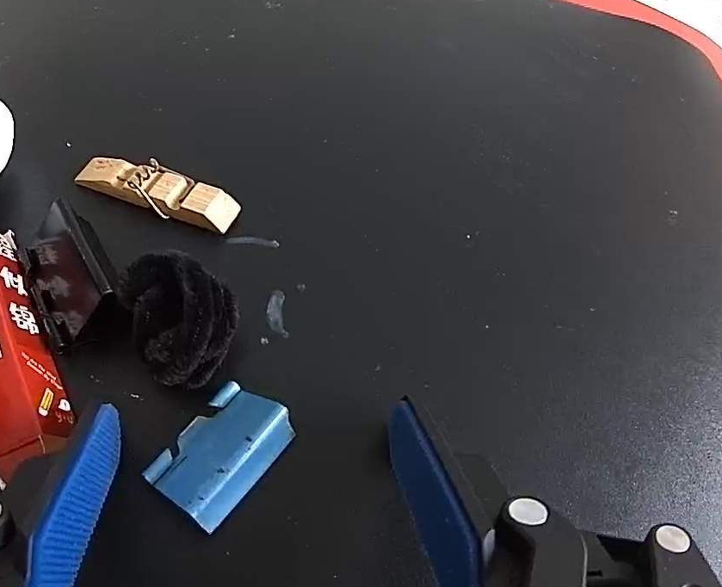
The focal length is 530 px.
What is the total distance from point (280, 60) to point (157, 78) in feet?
0.175

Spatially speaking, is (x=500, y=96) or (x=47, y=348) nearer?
(x=47, y=348)

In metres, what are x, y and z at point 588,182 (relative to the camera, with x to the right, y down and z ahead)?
(0.092, -0.042, 0.194)

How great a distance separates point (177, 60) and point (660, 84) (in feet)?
0.870

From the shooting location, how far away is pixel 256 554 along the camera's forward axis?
107 mm

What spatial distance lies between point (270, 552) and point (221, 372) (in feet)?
0.155

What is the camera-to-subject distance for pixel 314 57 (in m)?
0.216

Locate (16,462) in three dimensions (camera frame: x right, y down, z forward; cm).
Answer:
(-7.3, 3.8, 9.4)

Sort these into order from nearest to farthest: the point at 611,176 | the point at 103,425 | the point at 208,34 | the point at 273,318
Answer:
the point at 103,425
the point at 273,318
the point at 611,176
the point at 208,34

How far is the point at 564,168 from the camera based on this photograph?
0.196 m

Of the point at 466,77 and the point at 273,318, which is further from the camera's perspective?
the point at 466,77

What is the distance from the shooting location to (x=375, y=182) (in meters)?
0.176

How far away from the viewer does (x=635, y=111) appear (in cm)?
23.4

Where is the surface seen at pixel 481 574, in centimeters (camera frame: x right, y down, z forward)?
(2.0, 4.1, 7.0)

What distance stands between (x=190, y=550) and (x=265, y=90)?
0.549 ft

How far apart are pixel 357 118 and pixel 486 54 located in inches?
3.68

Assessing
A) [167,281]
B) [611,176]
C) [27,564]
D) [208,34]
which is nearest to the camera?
[27,564]

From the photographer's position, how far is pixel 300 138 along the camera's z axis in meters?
0.184

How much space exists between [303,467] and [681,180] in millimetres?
206

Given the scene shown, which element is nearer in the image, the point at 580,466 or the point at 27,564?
the point at 27,564

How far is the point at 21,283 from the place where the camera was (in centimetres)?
12.8

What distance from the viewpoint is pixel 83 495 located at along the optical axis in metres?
0.083

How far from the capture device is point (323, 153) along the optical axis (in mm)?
181
